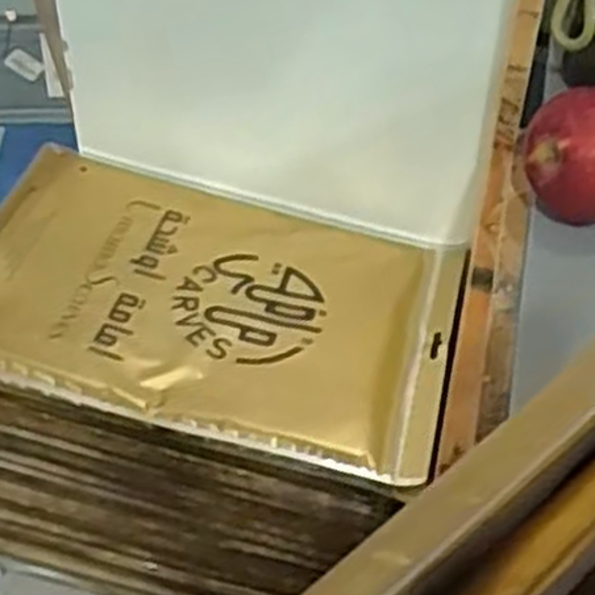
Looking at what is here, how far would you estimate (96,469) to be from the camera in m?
0.71

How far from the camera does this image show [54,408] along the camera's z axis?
0.68 m

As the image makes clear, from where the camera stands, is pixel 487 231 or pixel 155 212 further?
pixel 155 212

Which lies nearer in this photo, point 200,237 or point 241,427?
point 241,427

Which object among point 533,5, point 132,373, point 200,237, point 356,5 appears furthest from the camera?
point 356,5

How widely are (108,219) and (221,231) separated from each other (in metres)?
0.09

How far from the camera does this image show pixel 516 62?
633 millimetres

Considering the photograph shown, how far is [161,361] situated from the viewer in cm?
70.0

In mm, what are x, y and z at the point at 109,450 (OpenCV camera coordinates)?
(-128, 104, 694)

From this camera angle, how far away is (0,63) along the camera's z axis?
40.71 inches

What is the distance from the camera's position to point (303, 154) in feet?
2.70

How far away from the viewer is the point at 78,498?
2.399ft

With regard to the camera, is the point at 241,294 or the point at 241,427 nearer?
the point at 241,427

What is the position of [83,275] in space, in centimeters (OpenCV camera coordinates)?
(-15.6, -1.6, 73.5)

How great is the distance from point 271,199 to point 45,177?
0.18 m

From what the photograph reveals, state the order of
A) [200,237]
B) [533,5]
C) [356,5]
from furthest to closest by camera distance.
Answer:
[356,5], [200,237], [533,5]

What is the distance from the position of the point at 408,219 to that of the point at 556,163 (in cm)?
27.1

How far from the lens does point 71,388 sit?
674 millimetres

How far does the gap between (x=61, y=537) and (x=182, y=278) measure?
219mm

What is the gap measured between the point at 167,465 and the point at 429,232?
0.31m

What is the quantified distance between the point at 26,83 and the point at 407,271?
19.29 inches

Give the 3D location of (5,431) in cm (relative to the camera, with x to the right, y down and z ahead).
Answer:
(-20.3, 9.2, 70.8)

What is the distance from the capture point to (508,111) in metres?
0.66
